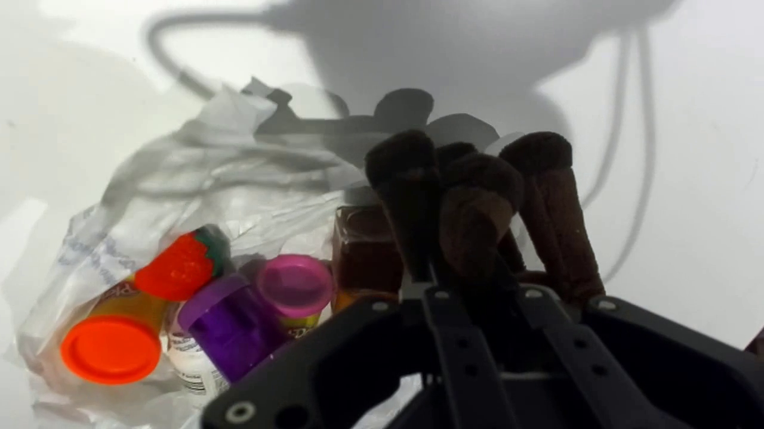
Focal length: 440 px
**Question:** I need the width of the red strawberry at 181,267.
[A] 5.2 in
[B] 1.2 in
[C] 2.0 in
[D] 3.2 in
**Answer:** [B] 1.2 in

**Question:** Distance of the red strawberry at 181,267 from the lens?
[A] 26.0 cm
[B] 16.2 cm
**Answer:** [A] 26.0 cm

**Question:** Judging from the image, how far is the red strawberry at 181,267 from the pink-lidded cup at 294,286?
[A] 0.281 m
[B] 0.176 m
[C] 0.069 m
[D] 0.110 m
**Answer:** [C] 0.069 m

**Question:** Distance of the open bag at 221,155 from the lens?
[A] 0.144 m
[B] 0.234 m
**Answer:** [B] 0.234 m

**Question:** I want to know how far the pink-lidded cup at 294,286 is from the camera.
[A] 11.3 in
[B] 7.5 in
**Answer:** [A] 11.3 in

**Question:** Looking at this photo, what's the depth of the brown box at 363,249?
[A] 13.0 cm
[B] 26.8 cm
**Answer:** [B] 26.8 cm

